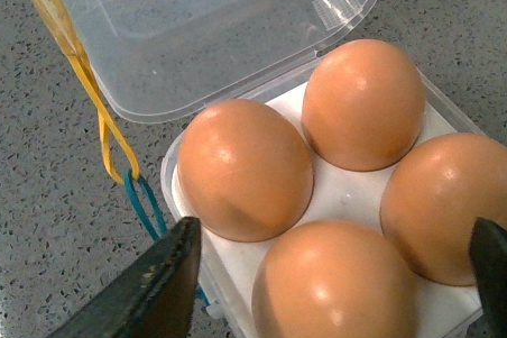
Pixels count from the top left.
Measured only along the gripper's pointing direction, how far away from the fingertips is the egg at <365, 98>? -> 4.7 cm.
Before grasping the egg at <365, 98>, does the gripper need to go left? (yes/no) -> No.
